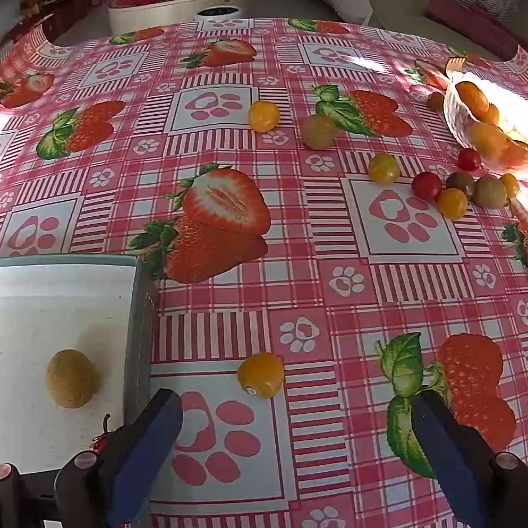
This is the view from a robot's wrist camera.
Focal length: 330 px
Please check if the yellow cherry tomato at column 261, row 374's width goes beyond 4 cm.
Nope.
How far does the brownish round fruit at column 71, row 377 lie from the point of view of this shot, in cm?
11.5 cm.
Can you estimate how far the brownish round fruit at column 71, row 377 is from the desk at column 293, row 270, in cm?
12.3 cm.
the depth at the desk at column 293, row 270, in cm?
17.3 cm.
